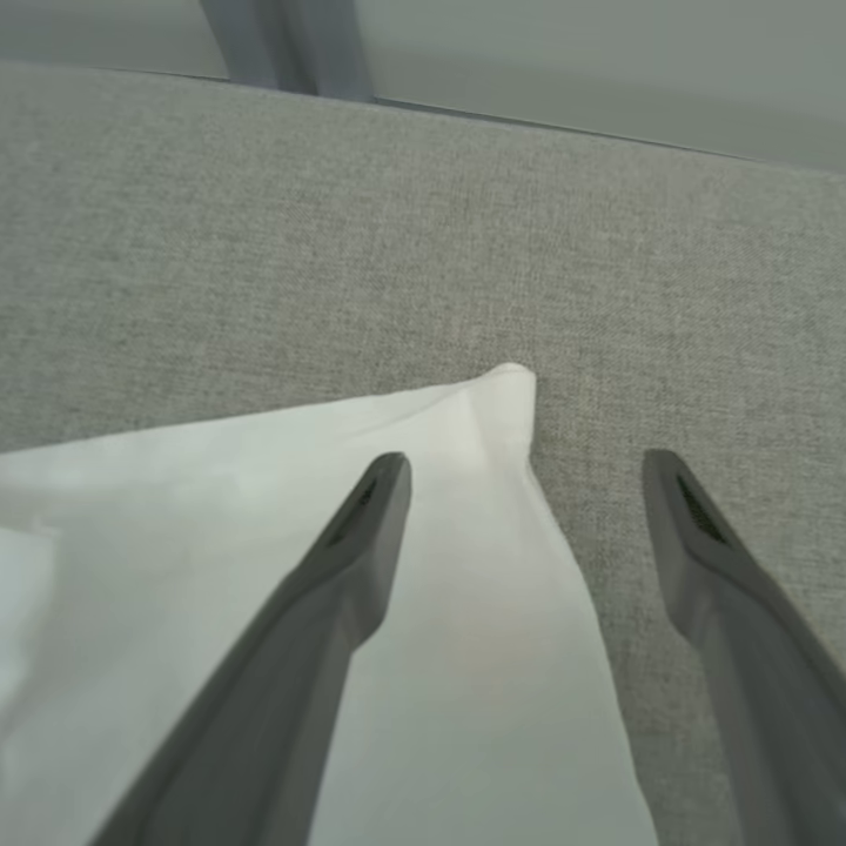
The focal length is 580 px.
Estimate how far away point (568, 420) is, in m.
0.134
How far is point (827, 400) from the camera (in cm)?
14.2
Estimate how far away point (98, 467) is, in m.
0.121
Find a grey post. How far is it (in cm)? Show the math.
Location: (281, 46)
Edges: (221, 51), (364, 51)
Apparent span = 364 - 221 = 143 px
Real span: about 11.4 cm
Distance from the camera = focal length * real span / apparent span = 580 * 11.4 / 143 = 46.2 cm
